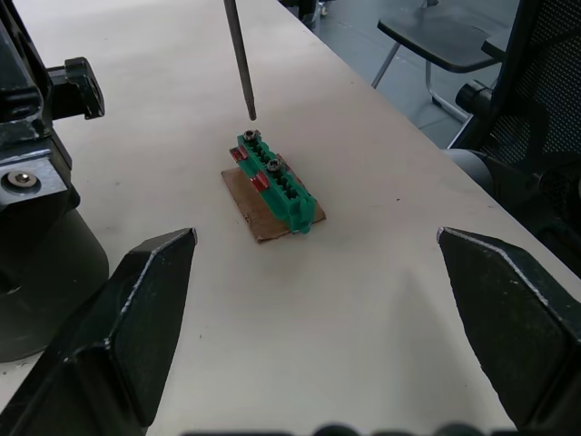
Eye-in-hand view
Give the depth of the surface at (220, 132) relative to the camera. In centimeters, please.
16.6cm

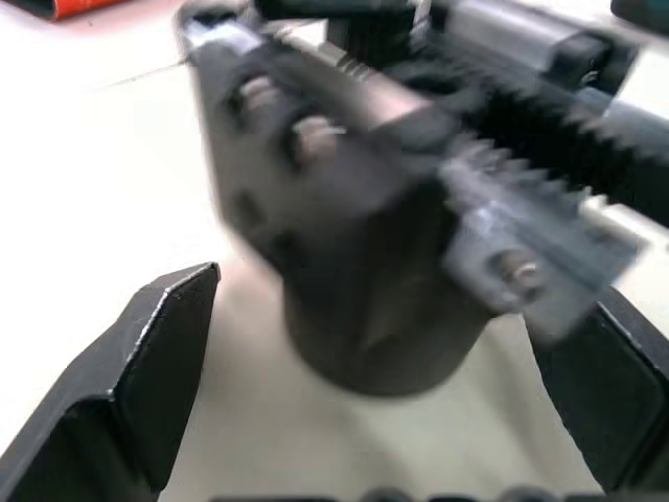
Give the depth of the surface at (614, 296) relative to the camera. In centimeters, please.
7.2cm

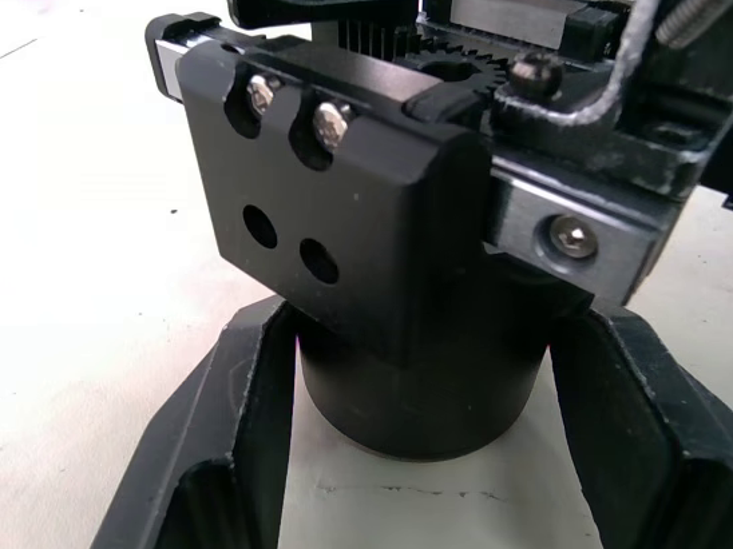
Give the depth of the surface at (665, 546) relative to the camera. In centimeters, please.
6.2cm

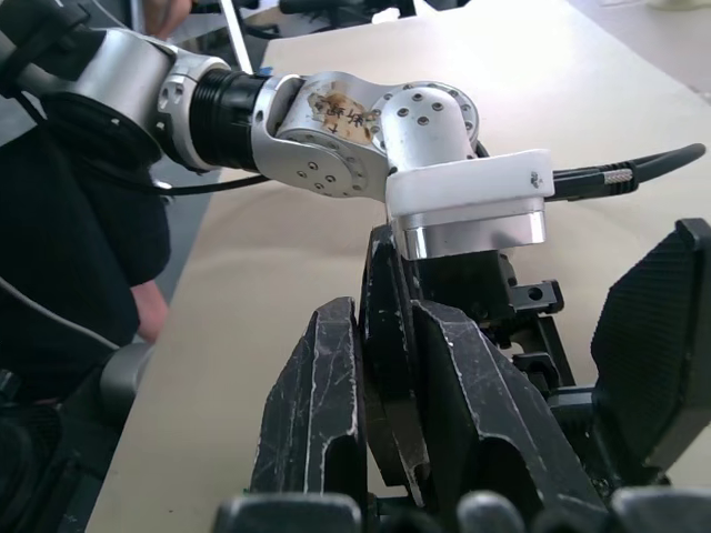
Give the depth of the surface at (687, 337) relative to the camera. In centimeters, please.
7.1cm

